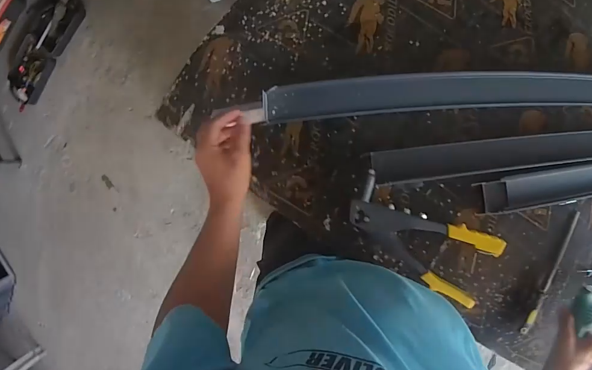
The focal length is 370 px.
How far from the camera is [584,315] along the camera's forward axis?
0.390 metres

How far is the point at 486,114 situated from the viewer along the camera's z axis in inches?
20.47

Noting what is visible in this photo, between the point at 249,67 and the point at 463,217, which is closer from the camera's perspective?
the point at 463,217

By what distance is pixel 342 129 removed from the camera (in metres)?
0.557

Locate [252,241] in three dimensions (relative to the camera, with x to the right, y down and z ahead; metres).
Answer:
(-0.160, 0.201, 1.334)

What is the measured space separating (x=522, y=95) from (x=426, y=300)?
14.53 inches

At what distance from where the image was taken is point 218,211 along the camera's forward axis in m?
0.453

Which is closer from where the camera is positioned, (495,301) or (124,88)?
(495,301)

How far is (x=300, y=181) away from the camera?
56.1 centimetres

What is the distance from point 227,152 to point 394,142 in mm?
250

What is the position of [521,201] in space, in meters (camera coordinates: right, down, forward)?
(0.343, 0.024, 0.495)

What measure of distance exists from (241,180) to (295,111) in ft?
0.513

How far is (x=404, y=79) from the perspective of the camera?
1.749 feet

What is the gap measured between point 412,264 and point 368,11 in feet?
1.333

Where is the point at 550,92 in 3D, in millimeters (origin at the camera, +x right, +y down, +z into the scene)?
(406, -160, 491)

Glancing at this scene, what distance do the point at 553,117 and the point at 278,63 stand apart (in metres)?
0.462

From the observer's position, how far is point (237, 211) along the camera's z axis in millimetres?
455

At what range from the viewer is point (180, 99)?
1.976 feet

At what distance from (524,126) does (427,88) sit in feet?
0.569

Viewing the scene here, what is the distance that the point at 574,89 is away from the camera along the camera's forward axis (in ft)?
1.578

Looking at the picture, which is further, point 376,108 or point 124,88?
point 124,88
